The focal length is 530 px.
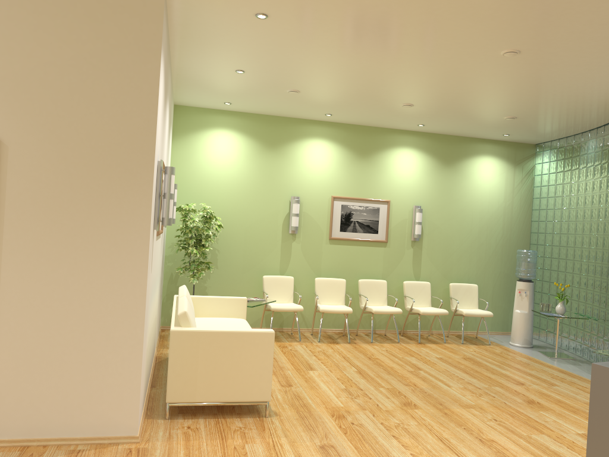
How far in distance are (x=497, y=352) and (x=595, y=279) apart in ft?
5.58

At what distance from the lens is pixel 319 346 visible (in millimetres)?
7358

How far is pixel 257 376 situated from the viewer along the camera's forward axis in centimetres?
448

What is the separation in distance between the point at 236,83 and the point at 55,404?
4.17 m

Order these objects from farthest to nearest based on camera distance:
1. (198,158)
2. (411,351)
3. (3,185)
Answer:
(198,158)
(411,351)
(3,185)

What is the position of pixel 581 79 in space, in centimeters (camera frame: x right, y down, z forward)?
(286, -154, 546)

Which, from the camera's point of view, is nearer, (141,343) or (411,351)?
(141,343)

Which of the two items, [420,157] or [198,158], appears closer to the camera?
[198,158]

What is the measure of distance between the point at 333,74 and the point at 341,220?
10.1 ft

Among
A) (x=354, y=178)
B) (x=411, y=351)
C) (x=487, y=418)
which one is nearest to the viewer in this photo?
(x=487, y=418)

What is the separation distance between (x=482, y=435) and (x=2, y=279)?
3901mm

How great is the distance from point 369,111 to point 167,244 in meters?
3.54

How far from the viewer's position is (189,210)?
6980 millimetres

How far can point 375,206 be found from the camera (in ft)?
28.2

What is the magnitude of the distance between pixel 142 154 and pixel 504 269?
7163 millimetres

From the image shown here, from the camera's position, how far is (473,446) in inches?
164

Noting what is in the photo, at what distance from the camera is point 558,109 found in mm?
6720

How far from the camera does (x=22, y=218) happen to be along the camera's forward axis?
3664mm

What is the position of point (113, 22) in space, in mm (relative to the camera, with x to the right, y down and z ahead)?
(-1365, -1471, 3777)

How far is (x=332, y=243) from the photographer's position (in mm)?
8430

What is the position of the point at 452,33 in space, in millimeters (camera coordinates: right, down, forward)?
(1241, -1640, 4429)

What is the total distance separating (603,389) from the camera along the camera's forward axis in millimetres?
2490
